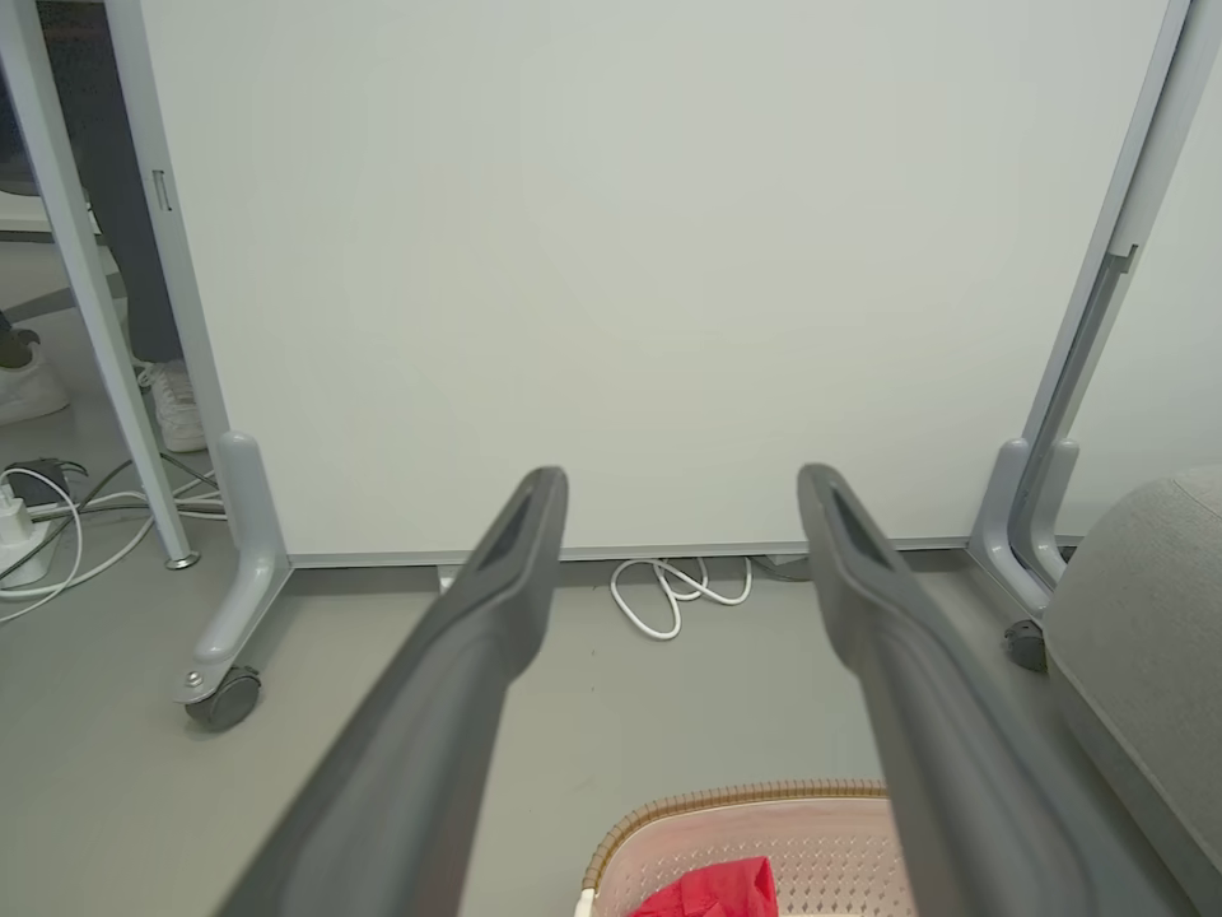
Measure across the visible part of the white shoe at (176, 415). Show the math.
Physical span ≈ 16.5 cm
Endpoints: (159, 363), (188, 451)
Span in the image = √((188 - 159)² + (451 - 363)²) = 93 px
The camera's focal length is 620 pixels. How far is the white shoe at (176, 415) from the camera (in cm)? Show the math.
Distance = focal length × physical span / span in the image = 620 × 16.5 / 93 = 110.0 cm
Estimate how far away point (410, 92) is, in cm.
54.6
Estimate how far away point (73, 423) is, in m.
1.117
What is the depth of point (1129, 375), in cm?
81.4
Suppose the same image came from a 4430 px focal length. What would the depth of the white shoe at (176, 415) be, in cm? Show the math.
Distance = focal length × physical span / span in the image = 4430 × 16.5 / 93 = 786.0 cm
